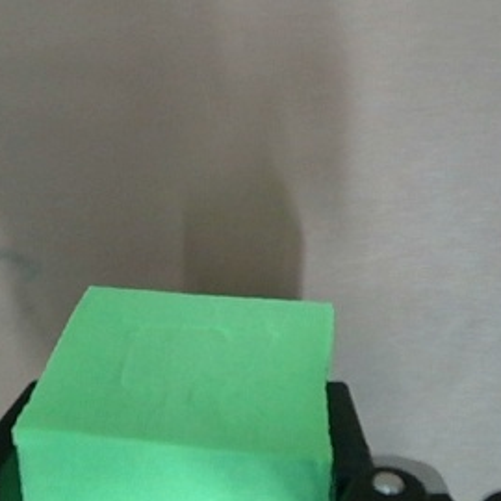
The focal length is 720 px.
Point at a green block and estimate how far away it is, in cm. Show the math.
Position in the image: (173, 442)
Edge pixels: (17, 447), (329, 453)
Size in pixels = sqrt((329 - 17)^2 + (453 - 447)^2) = 312 px
True size ≈ 5.3 cm
Depth = focal length * true size / size in pixels = 720 * 5.3 / 312 = 12.2 cm
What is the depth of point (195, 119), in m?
0.187
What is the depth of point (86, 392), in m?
0.133
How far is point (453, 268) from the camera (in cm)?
19.2
